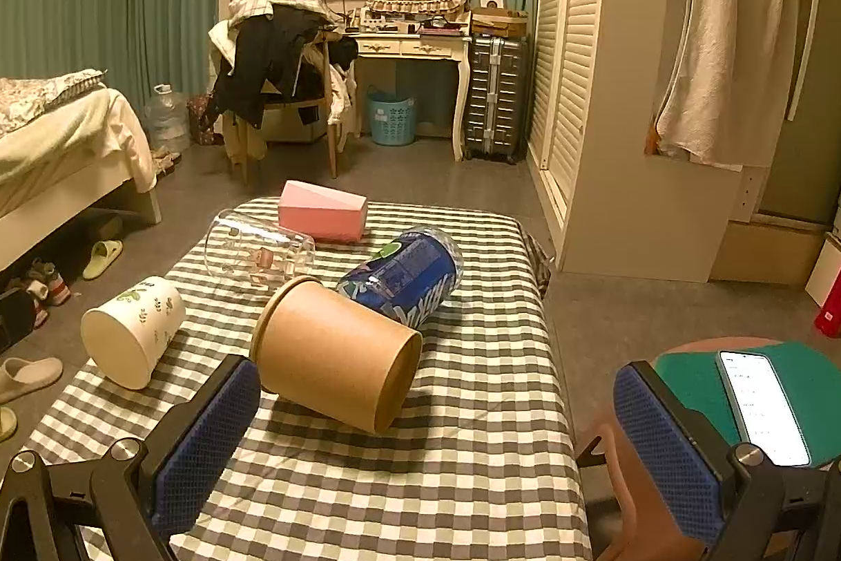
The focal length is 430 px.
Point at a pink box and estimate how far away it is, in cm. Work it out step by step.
Position in the image: (322, 209)
Opposite edges: (279, 204), (365, 223)
Apparent span = sqrt((365 - 279)**2 + (223 - 204)**2) = 88 px
Physical span ~ 10.3 cm
Distance from the camera = focal length * physical span / apparent span = 430 * 10.3 / 88 = 50.3 cm
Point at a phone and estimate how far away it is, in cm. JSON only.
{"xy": [764, 406], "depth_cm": 30.8}
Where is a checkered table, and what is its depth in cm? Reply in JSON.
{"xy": [369, 519], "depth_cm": 20.3}
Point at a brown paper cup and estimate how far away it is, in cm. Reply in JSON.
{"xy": [336, 354], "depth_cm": 23.7}
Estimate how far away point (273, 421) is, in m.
0.26
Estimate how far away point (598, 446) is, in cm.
47.7
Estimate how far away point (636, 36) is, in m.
1.04
